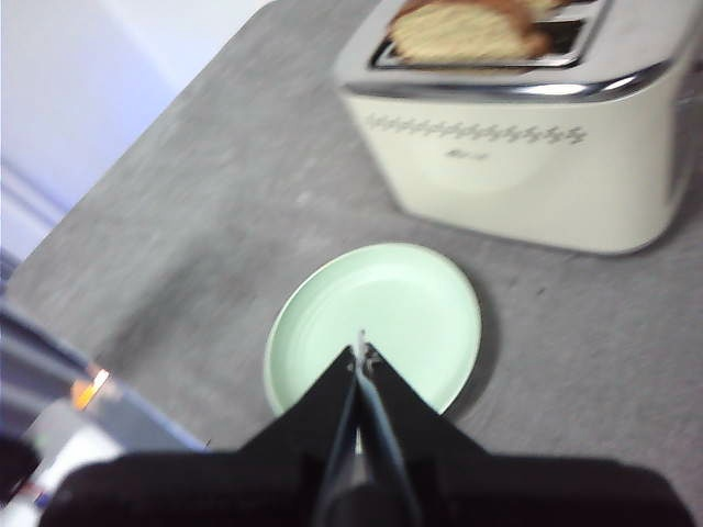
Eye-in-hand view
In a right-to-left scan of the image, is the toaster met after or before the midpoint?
Before
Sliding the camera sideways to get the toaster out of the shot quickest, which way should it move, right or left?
Left
